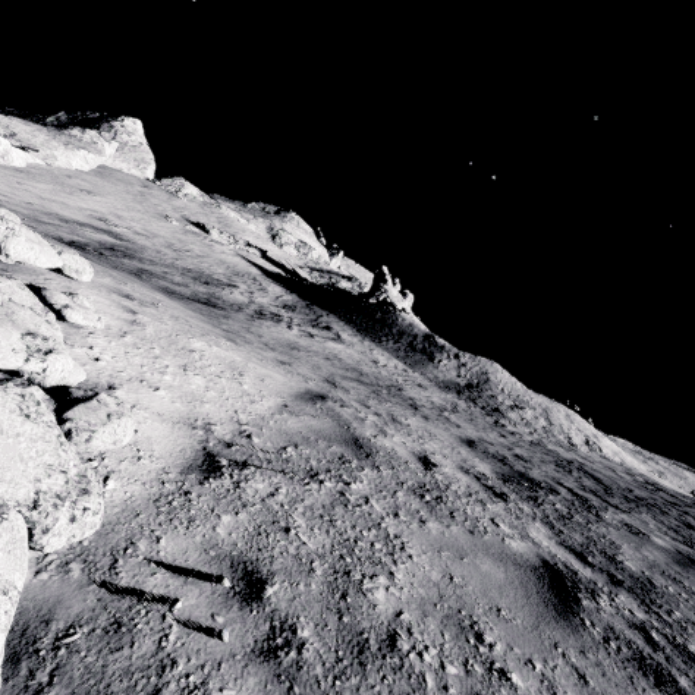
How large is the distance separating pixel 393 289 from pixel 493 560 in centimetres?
3863

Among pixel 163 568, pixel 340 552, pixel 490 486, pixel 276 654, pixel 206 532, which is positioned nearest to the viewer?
pixel 276 654

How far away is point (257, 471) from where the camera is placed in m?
3.81

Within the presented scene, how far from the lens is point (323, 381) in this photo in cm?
906

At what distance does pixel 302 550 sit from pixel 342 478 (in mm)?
1421

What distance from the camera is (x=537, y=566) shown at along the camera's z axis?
4.04 m

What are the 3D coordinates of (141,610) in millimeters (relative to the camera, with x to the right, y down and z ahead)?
(-929, 1191, 2002)

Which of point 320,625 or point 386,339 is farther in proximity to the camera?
point 386,339

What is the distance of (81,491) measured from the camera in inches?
83.7

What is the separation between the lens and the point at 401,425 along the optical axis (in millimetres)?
7836

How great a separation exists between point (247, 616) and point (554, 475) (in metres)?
8.98

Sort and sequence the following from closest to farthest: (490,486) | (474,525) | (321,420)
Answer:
(474,525) → (321,420) → (490,486)

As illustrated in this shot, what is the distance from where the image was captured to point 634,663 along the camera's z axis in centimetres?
307

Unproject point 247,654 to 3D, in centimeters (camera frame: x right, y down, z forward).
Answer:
(-45, 138, 197)

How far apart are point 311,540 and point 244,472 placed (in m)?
0.90

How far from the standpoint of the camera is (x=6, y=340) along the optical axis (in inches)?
112

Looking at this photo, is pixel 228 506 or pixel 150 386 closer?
pixel 228 506

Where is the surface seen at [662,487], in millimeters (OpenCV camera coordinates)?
(12734, 5742, 18608)

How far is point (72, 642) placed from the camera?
1.73m

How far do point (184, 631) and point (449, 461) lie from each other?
535 cm

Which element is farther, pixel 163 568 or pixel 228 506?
pixel 228 506

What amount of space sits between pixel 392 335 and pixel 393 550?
87.7 feet

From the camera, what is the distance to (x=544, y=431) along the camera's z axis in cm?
2197
